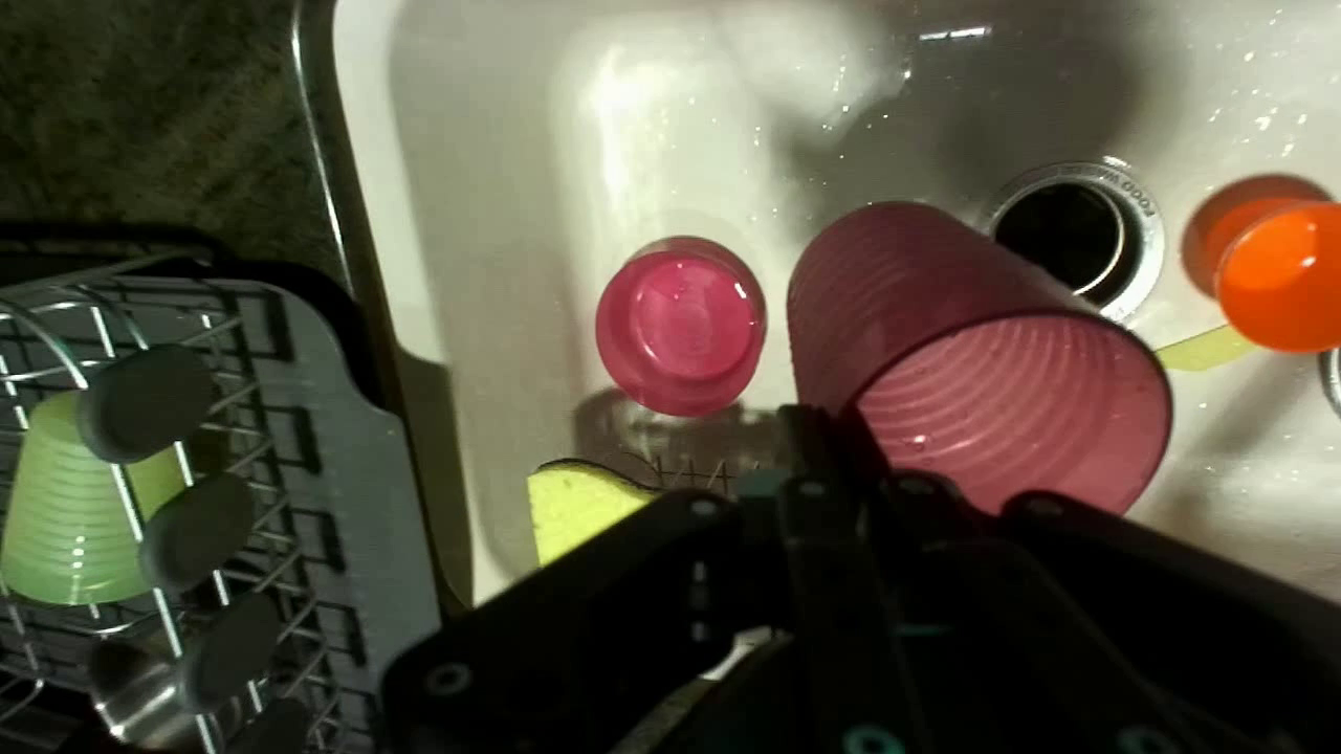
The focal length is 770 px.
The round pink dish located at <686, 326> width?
122 mm
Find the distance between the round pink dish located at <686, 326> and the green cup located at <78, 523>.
375 mm
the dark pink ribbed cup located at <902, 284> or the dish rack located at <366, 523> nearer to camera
The dark pink ribbed cup
